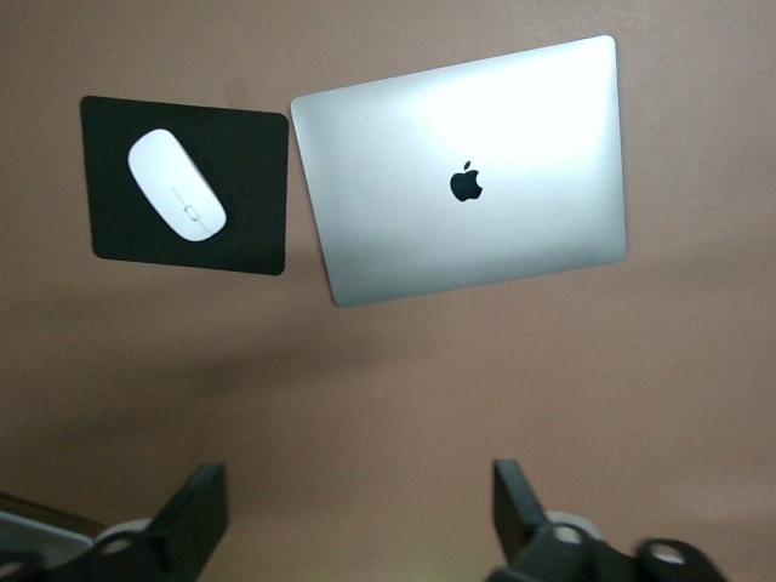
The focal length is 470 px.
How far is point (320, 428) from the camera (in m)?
0.547
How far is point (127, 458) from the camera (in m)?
0.567
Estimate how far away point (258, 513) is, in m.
0.583
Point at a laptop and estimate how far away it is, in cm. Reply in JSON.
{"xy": [467, 175], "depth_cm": 45.7}
